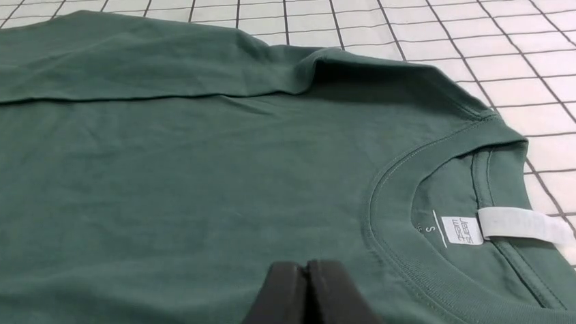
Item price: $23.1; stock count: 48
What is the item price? $23.1
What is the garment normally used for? Wearing as clothing
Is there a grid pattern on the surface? Yes, dark grid lines.
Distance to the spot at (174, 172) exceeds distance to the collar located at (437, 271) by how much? About 3.3 inches.
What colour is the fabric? The fabric is dark green.
